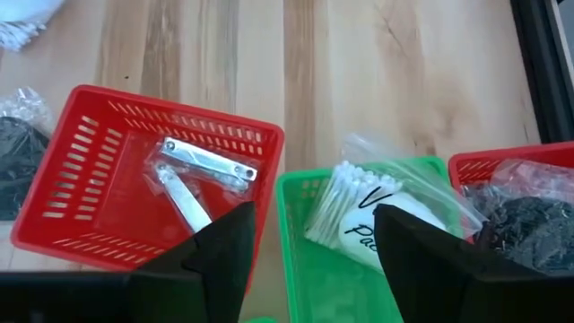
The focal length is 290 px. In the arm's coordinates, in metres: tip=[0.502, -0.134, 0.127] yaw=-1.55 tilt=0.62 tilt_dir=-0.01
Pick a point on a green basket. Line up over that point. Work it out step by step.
Green basket: pixel (300, 202)
Where the gripper would land: (298, 228)
Gap right in the image ≈ 0.001 m
Gap up in the image ≈ 0.018 m
Image right, in the arm's axes = (cos(yaw), sin(yaw)) = (cos(-1.55), sin(-1.55)) = (0.021, -1.000)
Image up, in the arm's axes = (-sin(yaw), cos(yaw)) = (1.000, 0.021)
Move = gap right × image right + gap up × image up = 0.001 × (0.021, -1.000) + 0.018 × (1.000, 0.021) = (0.018, -0.001) m
Goal = tip + move = (0.502, -0.134) + (0.018, -0.001) = (0.520, -0.135) m
Distance to move = √(0.018² + (-0.001)²) = 0.018 m
Lined up before the move (within 0.02 m)? 0.018 < 0.02, so yes
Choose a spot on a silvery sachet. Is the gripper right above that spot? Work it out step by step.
Silvery sachet: pixel (202, 161)
Where the gripper would land: (298, 228)
Gap right in the image ≈ -0.078 m
Gap up in the image ≈ 0.053 m
Image right, in the arm's axes = (cos(yaw), sin(yaw)) = (cos(-1.55), sin(-1.55)) = (0.021, -1.000)
Image up, in the arm's axes = (-sin(yaw), cos(yaw)) = (1.000, 0.021)
Move = gap right × image right + gap up × image up = -0.078 × (0.021, -1.000) + 0.053 × (1.000, 0.021) = (0.051, 0.079) m
Goal = tip + move = (0.502, -0.134) + (0.051, 0.079) = (0.553, -0.055) m
Distance to move = √(0.051² + 0.079²) = 0.094 m
Lined up (within 0.02 m)? 0.094 ≥ 0.02, so no
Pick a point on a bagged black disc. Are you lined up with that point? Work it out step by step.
Bagged black disc: pixel (525, 220)
Where the gripper would land: (298, 228)
Gap right in the image ≈ 0.154 m
Gap up in the image ≈ 0.003 m
Image right, in the arm's axes = (cos(yaw), sin(yaw)) = (cos(-1.55), sin(-1.55)) = (0.021, -1.000)
Image up, in the arm's axes = (-sin(yaw), cos(yaw)) = (1.000, 0.021)
Move = gap right × image right + gap up × image up = 0.154 × (0.021, -1.000) + 0.003 × (1.000, 0.021) = (0.006, -0.154) m
Goal = tip + move = (0.502, -0.134) + (0.006, -0.154) = (0.508, -0.288) m
Distance to move = √(0.006² + (-0.154)²) = 0.154 m
Lined up (within 0.02 m)? 0.154 ≥ 0.02, so no
